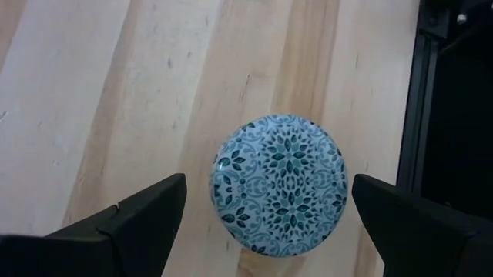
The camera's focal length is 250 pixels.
**Question:** Q: fingertip offset to the black frame rail seen at (420, 101) in gripper frame?
**Answer:** 4.3 inches to the right, 0.9 inches up, 3.0 inches forward

**Question:** How long is a straight line from the fingertips to the blue-patterned round puck holder seen at (281, 185)?
**Answer:** 0.4 inches

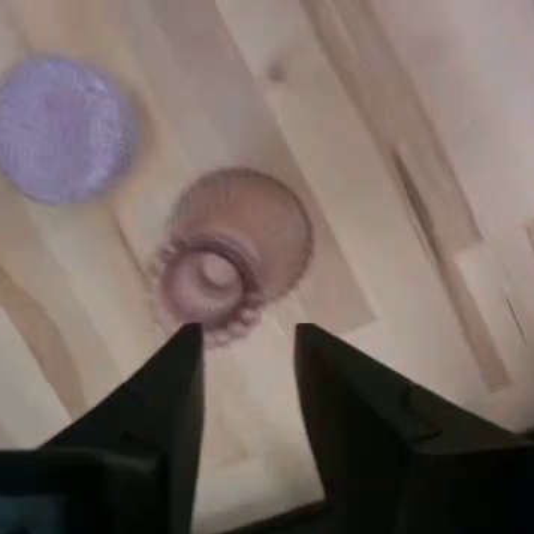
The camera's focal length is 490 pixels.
**Question:** Q: fingertip offset to the purple puck seen at (62, 127) in gripper frame?
**Answer:** 2.9 inches to the left, 1.5 inches up, 4.4 inches forward

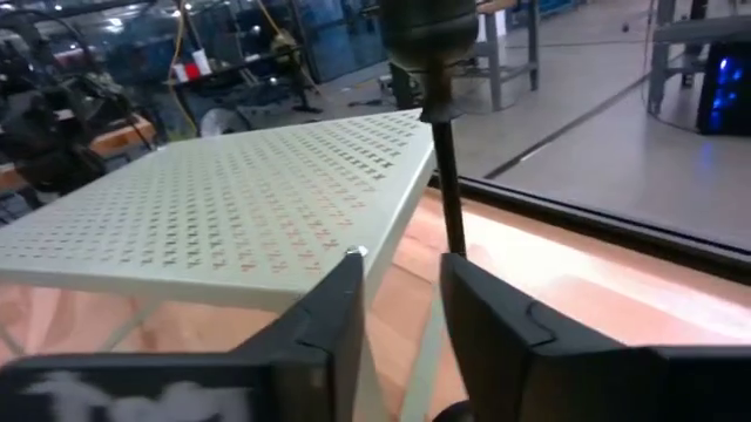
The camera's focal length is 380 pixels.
**Question:** Q: fingertip offset to the stick seen at (447, 177) in gripper frame?
**Answer:** 0.4 inches to the right, 1.0 inches up, 0.6 inches forward

